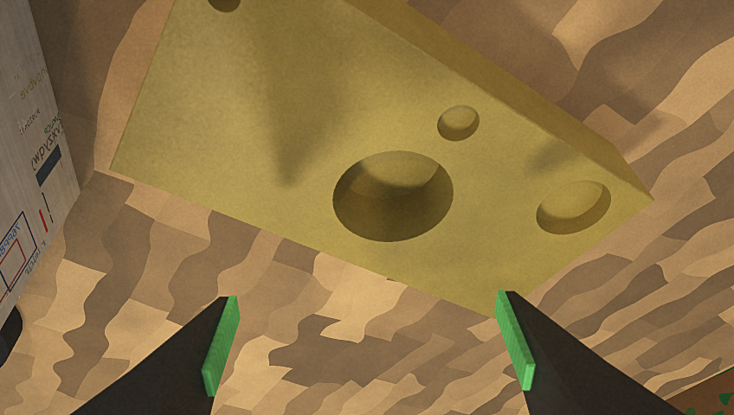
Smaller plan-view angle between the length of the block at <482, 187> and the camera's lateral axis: 33 deg
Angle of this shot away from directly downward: 42 deg
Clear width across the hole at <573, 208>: 28 mm
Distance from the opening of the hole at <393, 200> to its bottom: 26 mm
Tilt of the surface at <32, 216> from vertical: 0 deg
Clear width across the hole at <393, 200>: 44 mm
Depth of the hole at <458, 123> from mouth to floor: 5 mm
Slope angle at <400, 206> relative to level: 90 deg
